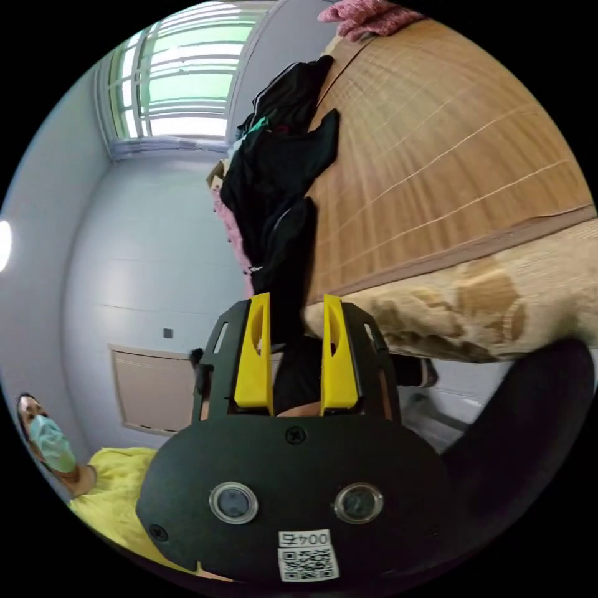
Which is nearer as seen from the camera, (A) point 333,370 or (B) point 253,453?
(B) point 253,453

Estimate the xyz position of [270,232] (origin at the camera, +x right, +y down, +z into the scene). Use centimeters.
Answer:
(-12.7, -29.1, 67.2)

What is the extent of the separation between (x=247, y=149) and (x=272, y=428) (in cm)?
83.7

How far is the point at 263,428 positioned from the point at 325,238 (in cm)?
36.1

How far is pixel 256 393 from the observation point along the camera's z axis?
6.2 centimetres

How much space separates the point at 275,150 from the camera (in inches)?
19.48

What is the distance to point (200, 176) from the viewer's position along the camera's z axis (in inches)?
81.48

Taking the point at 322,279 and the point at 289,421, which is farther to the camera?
the point at 322,279

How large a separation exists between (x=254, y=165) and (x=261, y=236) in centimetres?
30.4

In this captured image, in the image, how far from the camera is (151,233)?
169.6 centimetres

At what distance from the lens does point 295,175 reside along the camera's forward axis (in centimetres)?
49.5

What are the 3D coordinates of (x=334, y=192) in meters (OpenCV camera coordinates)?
(0.075, -0.243, 0.336)

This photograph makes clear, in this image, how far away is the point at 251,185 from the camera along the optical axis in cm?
57.8

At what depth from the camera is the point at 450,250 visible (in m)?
0.123

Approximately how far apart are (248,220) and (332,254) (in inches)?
20.49

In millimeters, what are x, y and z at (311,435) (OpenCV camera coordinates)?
(3, 41, 44)

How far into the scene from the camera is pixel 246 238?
739 millimetres

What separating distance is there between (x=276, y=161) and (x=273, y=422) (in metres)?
0.736

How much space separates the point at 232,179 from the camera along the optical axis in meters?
0.601

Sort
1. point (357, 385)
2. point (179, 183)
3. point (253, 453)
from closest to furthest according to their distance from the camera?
point (253, 453)
point (357, 385)
point (179, 183)

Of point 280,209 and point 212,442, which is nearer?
point 212,442

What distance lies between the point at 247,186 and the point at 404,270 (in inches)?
26.98

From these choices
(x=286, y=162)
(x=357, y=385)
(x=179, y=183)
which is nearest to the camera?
(x=357, y=385)
